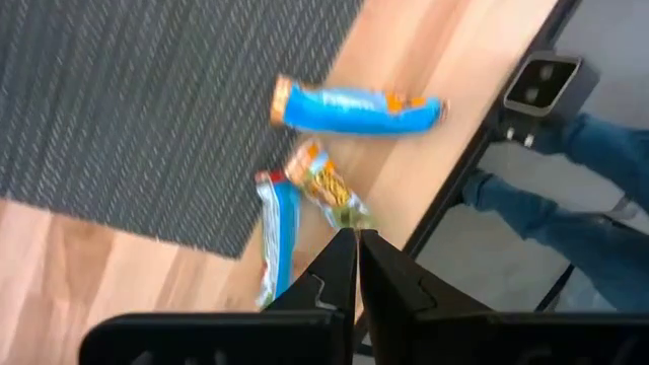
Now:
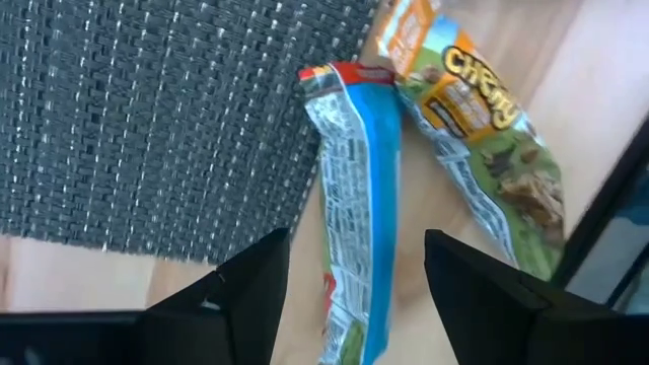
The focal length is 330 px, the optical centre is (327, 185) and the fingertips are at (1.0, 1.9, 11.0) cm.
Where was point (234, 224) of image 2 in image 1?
[219, 232]
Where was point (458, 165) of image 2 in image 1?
[329, 216]
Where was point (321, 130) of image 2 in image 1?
[262, 199]
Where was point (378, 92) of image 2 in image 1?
[287, 185]
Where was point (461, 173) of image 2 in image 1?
[331, 220]
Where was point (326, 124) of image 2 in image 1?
[263, 199]
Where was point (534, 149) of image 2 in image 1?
[359, 214]
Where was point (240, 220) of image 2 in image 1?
[223, 231]
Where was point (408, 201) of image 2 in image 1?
[307, 230]
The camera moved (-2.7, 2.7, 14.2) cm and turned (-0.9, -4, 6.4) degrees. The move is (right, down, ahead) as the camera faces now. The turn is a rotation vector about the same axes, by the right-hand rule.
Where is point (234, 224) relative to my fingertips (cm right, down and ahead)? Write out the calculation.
Same point in image 1: (219, 232)
Lens distortion: small, but the parallax is too slight for a reliable depth
Estimated depth: about 12.4 cm
Right of the camera = (x - centre x) * depth / focal length = (234 - 327) * 12.4 / 330 = -3.5 cm
Down from the camera = (y - centre y) * depth / focal length = (224 - 185) * 12.4 / 330 = 1.5 cm
From the fingertips = (right, down, depth) - fingertips = (-3.5, 1.5, 12.4) - (1.0, 1.9, 11.0) = (-4.5, -0.4, 1.4) cm
Between the fingers? maybe
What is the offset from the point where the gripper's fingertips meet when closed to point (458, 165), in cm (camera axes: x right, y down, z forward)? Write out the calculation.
Same point in image 1: (329, 216)
Lens distortion: small
Without the rotation = (329, 216) rotated by (0.9, 4, -6.4) degrees = (355, 209)
Disparity in x = 355 - 458 = -103 px
Pixels from centre = 355 - 327 = 28 px
Depth = (focal length * move right - pixels from centre * move ahead) / disparity = (330 * (-2.7) - 28 * 14.2) / (-103) = (-891 - 397.6) / (-103) = -1288.6 / (-103) = 12.5 cm
Right of the camera = (x - centre x) * depth / focal length = (458 - 327) * 12.5 / 330 = 5.0 cm
Down from the camera = (y - centre y) * depth / focal length = (165 - 185) * 12.5 / 330 = -0.8 cm
From the fingertips = (right, down, depth) - fingertips = (5.0, -0.8, 12.5) - (1.0, 1.9, 11.0) = (4.0, -2.7, 1.5) cm
Between the fingers? no
